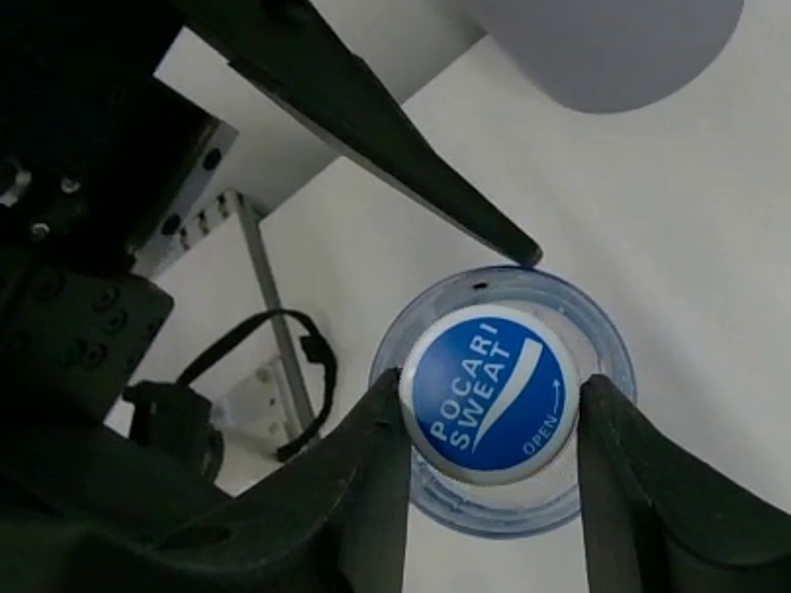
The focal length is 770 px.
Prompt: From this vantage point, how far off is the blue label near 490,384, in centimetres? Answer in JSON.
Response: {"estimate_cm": 12.3}

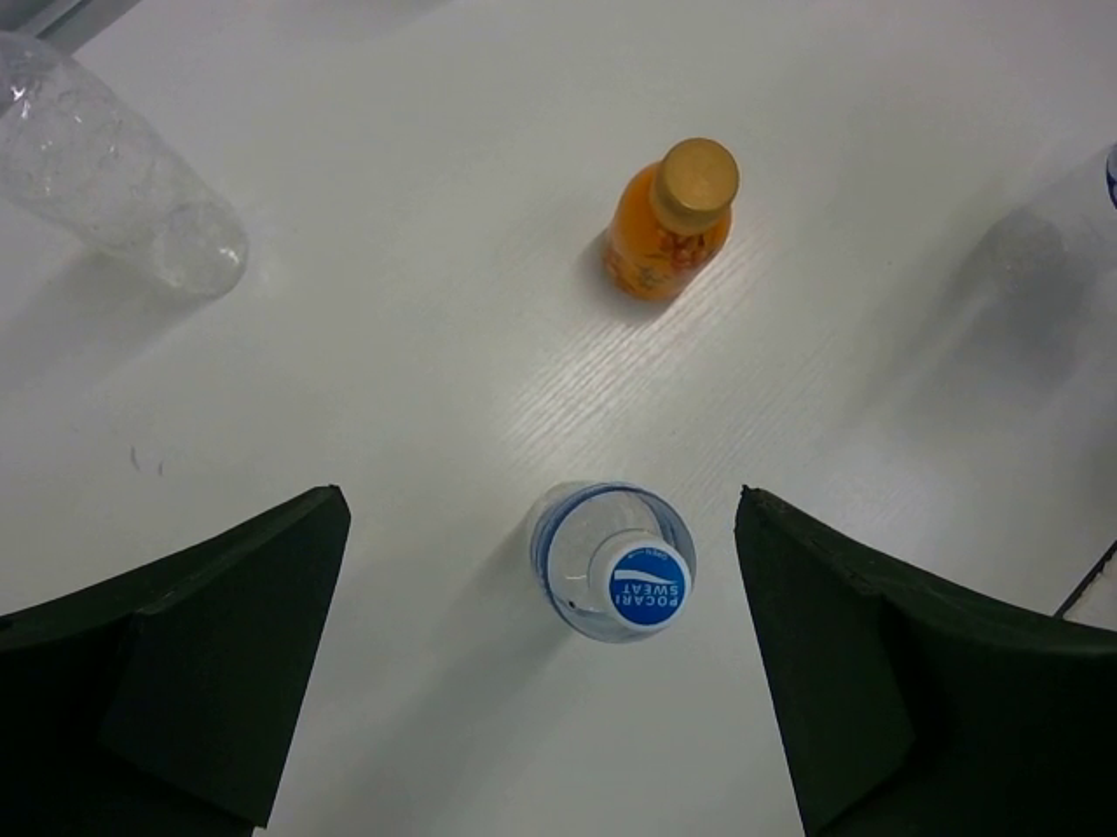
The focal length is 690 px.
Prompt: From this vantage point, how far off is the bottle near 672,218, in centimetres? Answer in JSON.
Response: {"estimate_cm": 33.9}

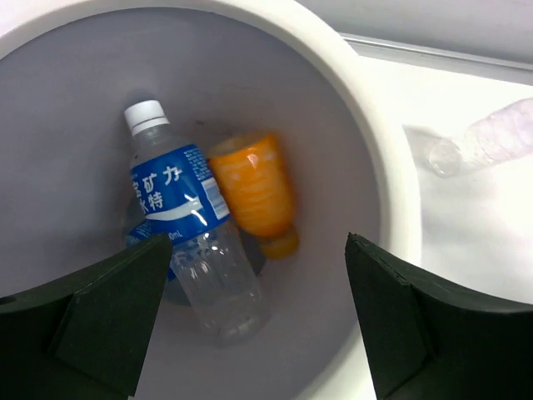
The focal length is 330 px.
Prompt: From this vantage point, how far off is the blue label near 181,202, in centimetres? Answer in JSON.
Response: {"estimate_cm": 24.4}

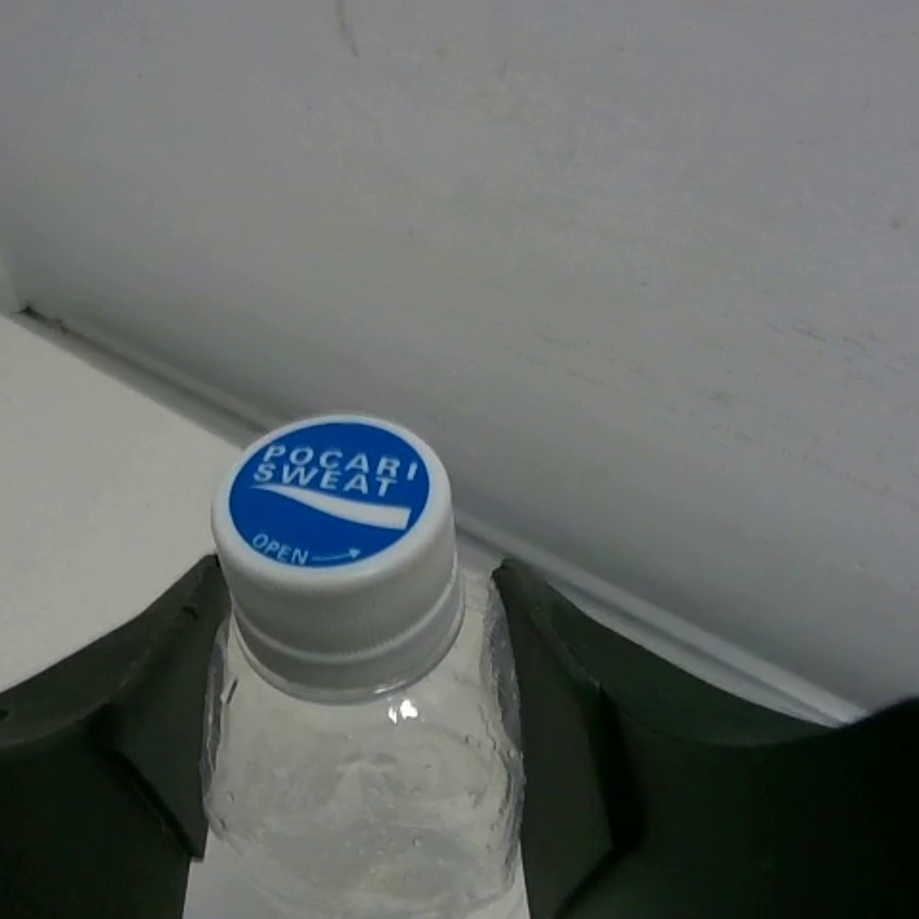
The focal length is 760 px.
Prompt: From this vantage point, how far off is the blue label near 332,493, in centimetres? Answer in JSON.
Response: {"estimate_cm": 10.3}

